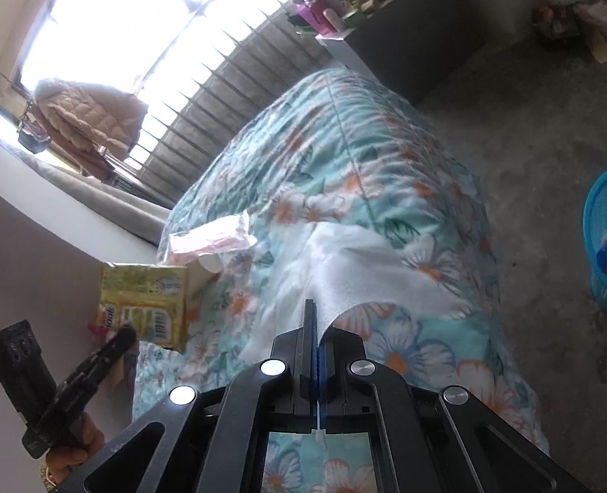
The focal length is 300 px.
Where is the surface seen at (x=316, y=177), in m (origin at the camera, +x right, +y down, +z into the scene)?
(0.014, -0.075, 0.313)

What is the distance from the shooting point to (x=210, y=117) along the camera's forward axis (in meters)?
2.175

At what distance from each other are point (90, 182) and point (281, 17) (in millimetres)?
1742

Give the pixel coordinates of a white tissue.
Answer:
(351, 277)

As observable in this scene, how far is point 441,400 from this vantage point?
65mm

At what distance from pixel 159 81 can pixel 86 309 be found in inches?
68.57

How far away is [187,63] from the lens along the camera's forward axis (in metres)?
1.825

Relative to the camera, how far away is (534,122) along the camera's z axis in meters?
0.607

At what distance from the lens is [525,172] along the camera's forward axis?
23.28 inches

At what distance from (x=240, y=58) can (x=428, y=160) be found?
7.187ft

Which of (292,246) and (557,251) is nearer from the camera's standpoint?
(292,246)

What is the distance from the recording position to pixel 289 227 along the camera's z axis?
0.305 m

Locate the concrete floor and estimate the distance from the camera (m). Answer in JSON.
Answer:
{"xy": [552, 138], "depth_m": 0.550}

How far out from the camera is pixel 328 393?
76 millimetres

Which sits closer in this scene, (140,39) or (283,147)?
(283,147)

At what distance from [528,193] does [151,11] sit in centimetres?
261.0

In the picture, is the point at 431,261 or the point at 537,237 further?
the point at 537,237

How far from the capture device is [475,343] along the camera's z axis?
15.2cm

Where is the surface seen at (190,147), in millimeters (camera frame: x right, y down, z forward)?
(-990, -848, 2311)
